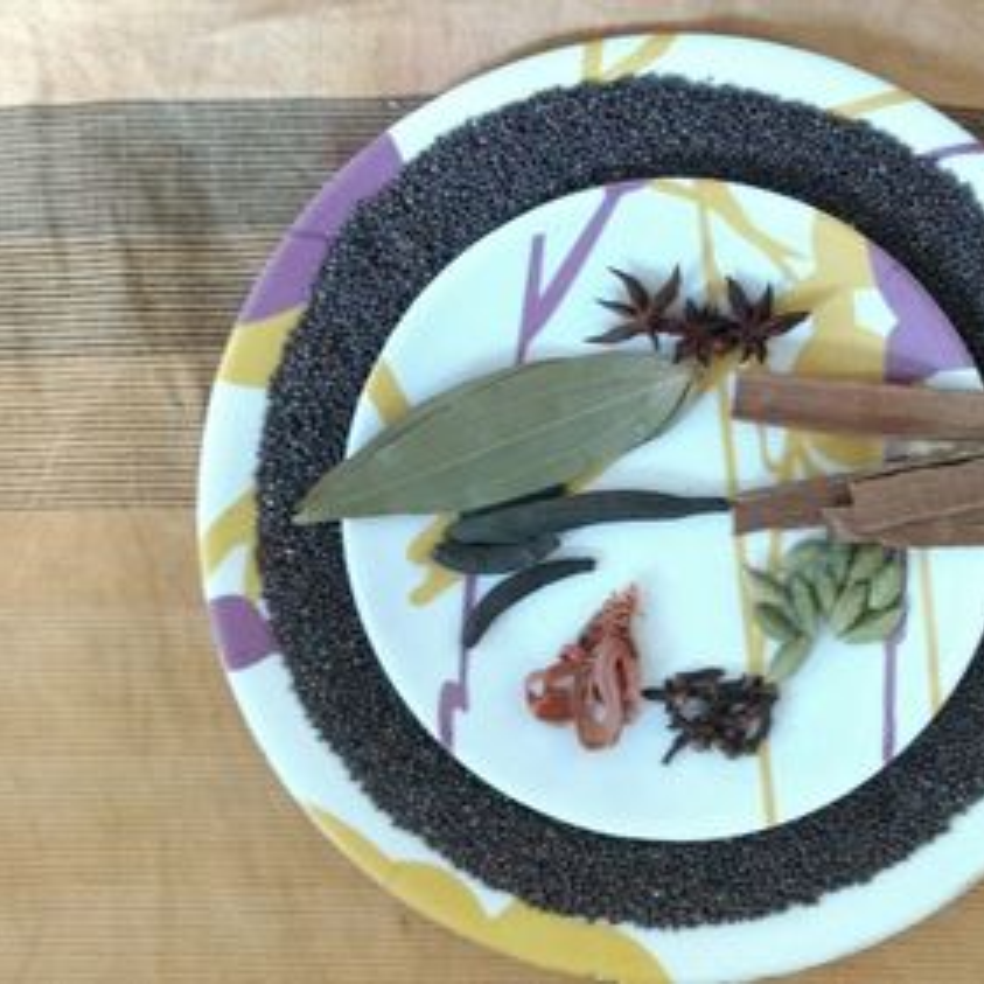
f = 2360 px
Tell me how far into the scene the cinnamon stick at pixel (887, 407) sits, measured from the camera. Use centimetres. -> around 66.6 cm
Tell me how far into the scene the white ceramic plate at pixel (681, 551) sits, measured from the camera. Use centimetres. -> around 67.1 cm
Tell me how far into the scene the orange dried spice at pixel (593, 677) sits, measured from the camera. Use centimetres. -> around 65.8 cm
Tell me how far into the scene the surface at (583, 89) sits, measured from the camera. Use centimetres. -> around 68.2 cm
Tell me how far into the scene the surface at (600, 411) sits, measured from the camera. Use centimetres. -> around 66.8 cm
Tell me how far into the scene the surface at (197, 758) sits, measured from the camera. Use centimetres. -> around 68.4 cm
